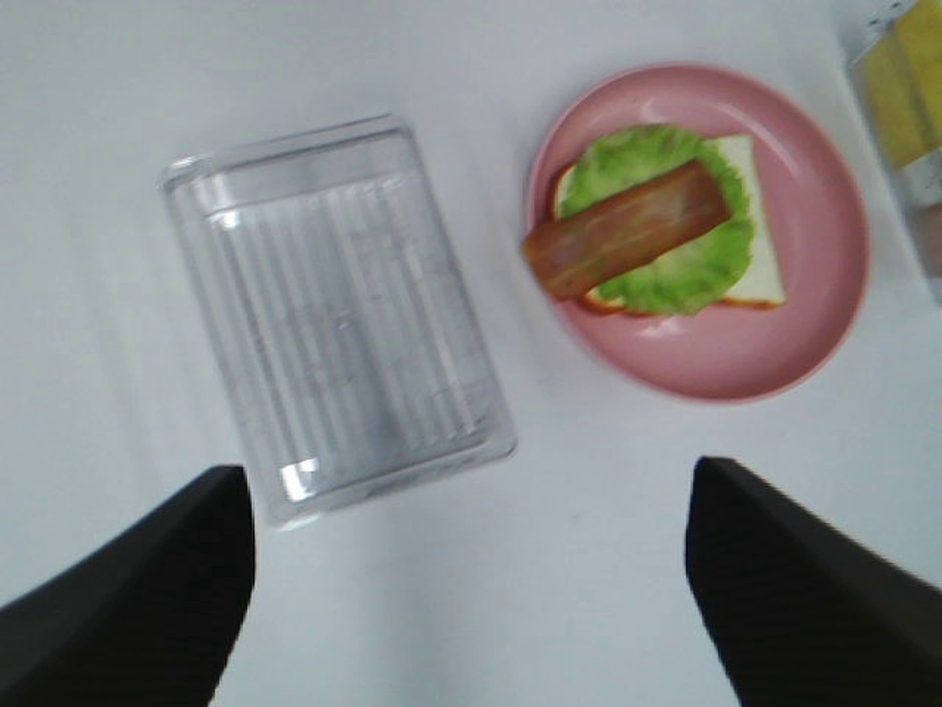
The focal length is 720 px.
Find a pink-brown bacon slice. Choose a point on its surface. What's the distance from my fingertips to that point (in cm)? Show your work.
Where the fingertips would meet: pixel (467, 512), depth ≈ 12.1 cm
Pink-brown bacon slice: pixel (620, 234), depth ≈ 41.1 cm
Ahead = object depth - fingertip depth = 41.1 - 12.1 = 29.0 cm
Right of the fingertips ≈ 8.6 cm
Down from the fingertips ≈ -8.0 cm
Distance = √(ahead² + right² + down²) = √(29.0² + 8.6² + (-8.0)²) = 31.3 cm
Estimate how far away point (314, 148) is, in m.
0.383
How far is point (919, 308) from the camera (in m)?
0.472
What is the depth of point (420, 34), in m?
0.451
